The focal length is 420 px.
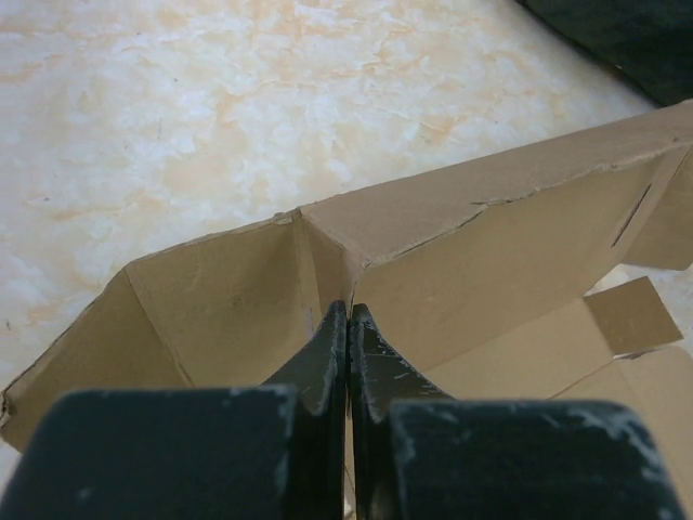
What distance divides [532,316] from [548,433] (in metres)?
0.351

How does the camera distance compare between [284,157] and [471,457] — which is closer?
[471,457]

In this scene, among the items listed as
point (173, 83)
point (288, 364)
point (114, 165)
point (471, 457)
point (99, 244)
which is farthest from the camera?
point (173, 83)

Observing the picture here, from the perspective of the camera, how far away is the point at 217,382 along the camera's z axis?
20.6 centimetres

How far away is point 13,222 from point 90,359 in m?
0.203

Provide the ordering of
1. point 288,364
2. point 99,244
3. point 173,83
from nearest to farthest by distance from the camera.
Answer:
point 288,364, point 99,244, point 173,83

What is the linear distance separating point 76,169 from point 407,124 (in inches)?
11.09

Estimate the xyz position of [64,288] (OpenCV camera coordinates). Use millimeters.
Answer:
(-194, 19, 283)

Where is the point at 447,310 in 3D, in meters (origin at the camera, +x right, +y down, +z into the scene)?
(0.062, 0.032, 0.275)

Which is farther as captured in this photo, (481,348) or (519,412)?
(481,348)

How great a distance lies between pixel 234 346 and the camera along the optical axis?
0.199 metres

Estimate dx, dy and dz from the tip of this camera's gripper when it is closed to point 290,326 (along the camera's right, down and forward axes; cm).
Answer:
(-3.1, 1.3, 6.1)

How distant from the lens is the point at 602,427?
3.2cm

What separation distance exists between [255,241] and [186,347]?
0.189 ft

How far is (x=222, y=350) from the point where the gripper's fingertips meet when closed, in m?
0.081

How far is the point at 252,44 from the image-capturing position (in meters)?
0.395

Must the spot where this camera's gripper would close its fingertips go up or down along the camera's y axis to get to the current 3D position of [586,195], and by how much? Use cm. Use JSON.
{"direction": "up", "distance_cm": 6.1}

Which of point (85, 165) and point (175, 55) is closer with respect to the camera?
point (85, 165)

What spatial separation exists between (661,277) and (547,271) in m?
0.182

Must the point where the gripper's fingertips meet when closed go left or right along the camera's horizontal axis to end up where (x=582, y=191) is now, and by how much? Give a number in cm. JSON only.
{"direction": "right", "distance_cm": 14.3}

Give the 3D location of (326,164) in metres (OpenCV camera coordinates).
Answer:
(-0.022, -0.083, 0.366)

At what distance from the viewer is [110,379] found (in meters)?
0.164

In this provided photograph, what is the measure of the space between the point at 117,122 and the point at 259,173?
0.389 feet

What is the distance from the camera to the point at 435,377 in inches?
12.61

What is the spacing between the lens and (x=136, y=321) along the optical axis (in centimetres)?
16.6

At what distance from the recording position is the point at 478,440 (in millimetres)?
32

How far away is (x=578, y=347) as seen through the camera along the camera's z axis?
0.358m
